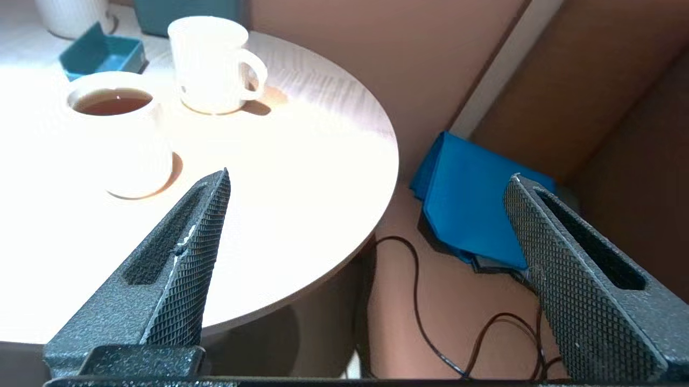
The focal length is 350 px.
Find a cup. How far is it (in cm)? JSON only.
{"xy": [221, 94], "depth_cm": 43.8}
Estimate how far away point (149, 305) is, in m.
0.070
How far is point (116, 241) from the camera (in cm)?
30.9
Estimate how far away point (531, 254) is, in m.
0.105
